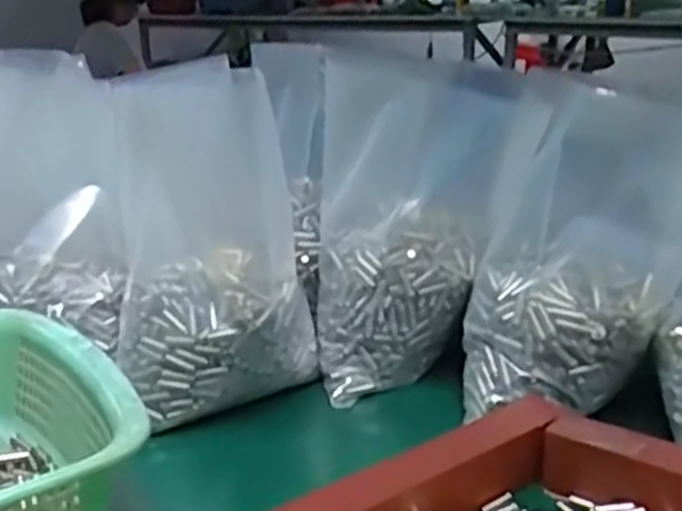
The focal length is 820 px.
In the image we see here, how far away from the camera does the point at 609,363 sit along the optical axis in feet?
1.60

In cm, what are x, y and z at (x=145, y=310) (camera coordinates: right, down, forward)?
(-12.5, 3.5, 51.9)

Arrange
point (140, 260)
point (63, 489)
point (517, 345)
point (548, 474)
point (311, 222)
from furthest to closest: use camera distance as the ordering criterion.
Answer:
point (311, 222), point (140, 260), point (517, 345), point (548, 474), point (63, 489)

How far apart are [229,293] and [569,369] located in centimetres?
21.6

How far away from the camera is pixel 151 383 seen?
0.52 metres

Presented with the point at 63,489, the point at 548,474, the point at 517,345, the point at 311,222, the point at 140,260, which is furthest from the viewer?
the point at 311,222

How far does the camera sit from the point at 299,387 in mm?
575

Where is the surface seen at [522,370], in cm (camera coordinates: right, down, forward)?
(11.0, 7.0, 50.1)

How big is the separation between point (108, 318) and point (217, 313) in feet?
0.34

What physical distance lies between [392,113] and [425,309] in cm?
13.2

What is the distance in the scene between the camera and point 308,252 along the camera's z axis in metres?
0.63

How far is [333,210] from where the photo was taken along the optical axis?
586 mm

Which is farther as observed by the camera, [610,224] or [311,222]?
[311,222]

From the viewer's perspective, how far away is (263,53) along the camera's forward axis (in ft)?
2.12

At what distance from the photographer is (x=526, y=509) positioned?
43.6 cm

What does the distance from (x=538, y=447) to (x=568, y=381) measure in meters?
0.06

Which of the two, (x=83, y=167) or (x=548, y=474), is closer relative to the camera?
(x=548, y=474)

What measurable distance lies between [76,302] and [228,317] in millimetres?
120

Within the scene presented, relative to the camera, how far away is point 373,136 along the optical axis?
549mm

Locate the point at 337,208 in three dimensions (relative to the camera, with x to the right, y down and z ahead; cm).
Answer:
(-0.2, -3.4, 58.4)

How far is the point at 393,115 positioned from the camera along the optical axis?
0.54m

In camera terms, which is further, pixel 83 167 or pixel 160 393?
pixel 83 167
